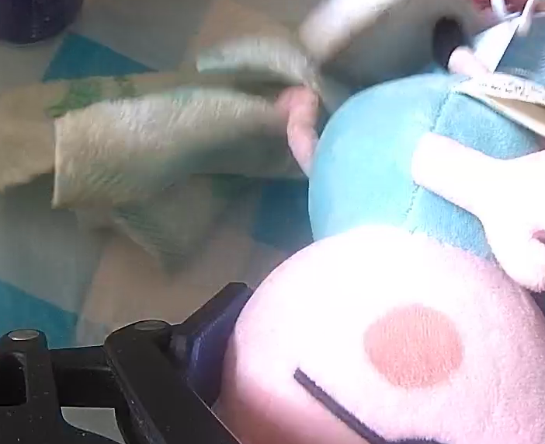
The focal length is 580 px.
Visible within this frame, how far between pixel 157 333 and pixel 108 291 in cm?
12.0

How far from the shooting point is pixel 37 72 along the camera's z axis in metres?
0.228

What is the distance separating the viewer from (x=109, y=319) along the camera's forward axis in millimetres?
213

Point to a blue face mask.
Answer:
[543, 36]

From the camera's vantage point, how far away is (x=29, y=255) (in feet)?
0.685

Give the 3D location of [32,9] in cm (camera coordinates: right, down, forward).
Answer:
(-9.7, -7.8, 20.4)

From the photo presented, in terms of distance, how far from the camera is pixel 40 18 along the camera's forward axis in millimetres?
211

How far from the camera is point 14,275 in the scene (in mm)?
205

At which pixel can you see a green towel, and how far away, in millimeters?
(143, 137), 189 millimeters

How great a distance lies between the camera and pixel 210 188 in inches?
9.18

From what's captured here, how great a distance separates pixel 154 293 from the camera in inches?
8.71

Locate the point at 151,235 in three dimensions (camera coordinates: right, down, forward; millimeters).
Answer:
(-47, 6, 220)

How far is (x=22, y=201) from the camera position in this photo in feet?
0.698

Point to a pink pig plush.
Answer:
(399, 362)
